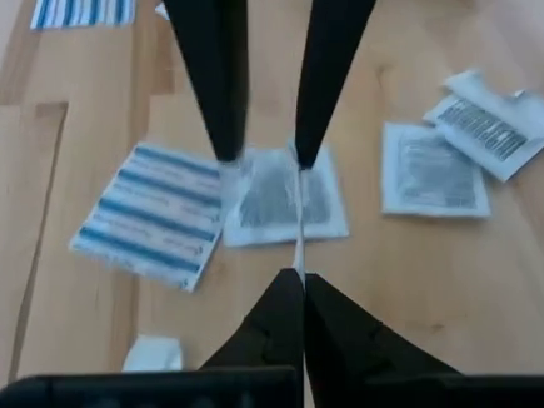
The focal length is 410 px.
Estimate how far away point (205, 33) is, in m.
0.080
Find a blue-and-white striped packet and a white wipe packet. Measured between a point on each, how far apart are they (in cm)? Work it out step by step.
Blue-and-white striped packet: pixel (78, 15), depth ~ 25.6 cm
White wipe packet: pixel (433, 182), depth ~ 19.3 cm
Difference in the image plane ~ 22.9 cm
Depth difference = 25.6 - 19.3 = 6.3 cm
Total distance = sqrt(difference in the image plane**2 + depth difference**2) = sqrt(22.9**2 + 6.3**2) = 23.8 cm
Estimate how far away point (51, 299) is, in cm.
16.2
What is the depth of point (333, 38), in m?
0.077
